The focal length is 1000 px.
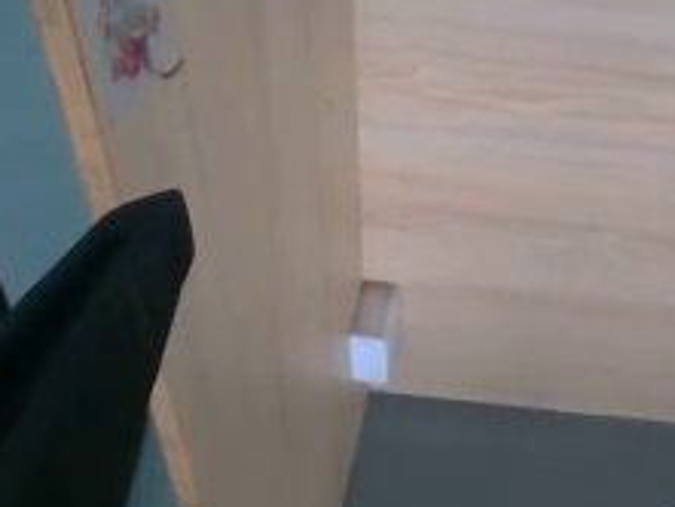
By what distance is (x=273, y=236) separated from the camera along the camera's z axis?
70.4 cm

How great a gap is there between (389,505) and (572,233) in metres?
0.404

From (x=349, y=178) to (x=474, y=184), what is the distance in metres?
0.129

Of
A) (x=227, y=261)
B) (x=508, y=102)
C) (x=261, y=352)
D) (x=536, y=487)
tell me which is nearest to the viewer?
(x=227, y=261)

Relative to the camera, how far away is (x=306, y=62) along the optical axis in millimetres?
752

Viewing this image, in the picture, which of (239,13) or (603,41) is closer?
(239,13)

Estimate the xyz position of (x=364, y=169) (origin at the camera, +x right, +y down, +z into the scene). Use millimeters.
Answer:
(29, -84, 1031)

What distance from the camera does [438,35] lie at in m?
0.904

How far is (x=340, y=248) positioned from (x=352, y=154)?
0.297 feet

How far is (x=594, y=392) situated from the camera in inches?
47.81

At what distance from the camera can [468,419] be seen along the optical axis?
1.262m

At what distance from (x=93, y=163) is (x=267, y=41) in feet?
0.808

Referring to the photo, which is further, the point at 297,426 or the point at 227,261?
the point at 297,426

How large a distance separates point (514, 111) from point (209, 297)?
47.0 cm

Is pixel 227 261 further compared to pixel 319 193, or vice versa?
pixel 319 193

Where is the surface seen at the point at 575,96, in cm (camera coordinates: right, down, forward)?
(22.0, -14.5, 92.0)

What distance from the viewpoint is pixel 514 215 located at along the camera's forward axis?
103.8 cm

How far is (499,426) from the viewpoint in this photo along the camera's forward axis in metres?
1.252

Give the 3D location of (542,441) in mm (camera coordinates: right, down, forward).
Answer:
(252, 233, 1228)

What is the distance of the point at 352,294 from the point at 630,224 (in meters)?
0.303

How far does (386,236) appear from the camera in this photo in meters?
1.093

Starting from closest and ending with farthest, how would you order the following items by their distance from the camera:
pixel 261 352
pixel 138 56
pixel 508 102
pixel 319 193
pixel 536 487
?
pixel 138 56 → pixel 261 352 → pixel 319 193 → pixel 508 102 → pixel 536 487

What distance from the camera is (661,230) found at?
3.330 ft
